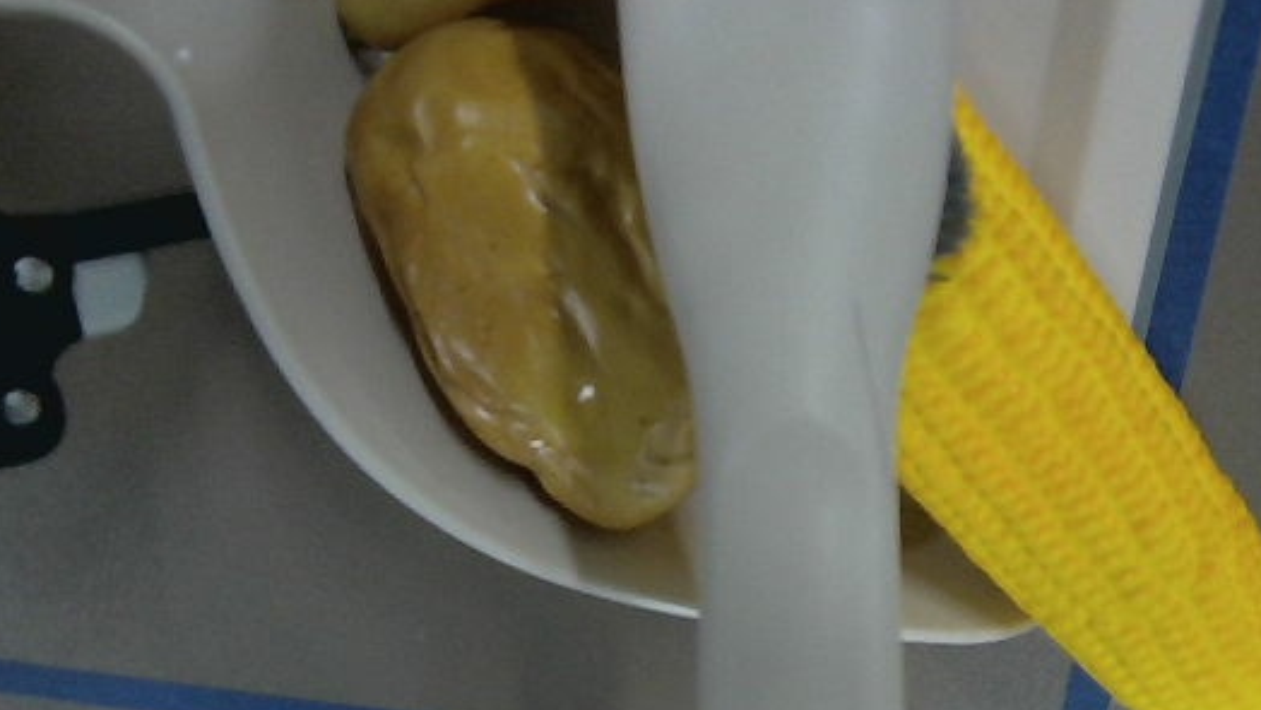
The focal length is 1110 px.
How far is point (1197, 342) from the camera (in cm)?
22.5
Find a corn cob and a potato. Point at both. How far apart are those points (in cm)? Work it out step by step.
Corn cob: pixel (1055, 453), depth ≈ 17.6 cm
Potato: pixel (487, 145), depth ≈ 17.7 cm
Offset across the image ≈ 10.3 cm
Depth offset = 17.7 - 17.6 = 0.1 cm
Distance = sqrt(offset across the image^2 + depth offset^2) = sqrt(10.3^2 + 0.1^2) = 10.3 cm
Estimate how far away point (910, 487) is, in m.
0.182
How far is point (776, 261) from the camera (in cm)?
11.8
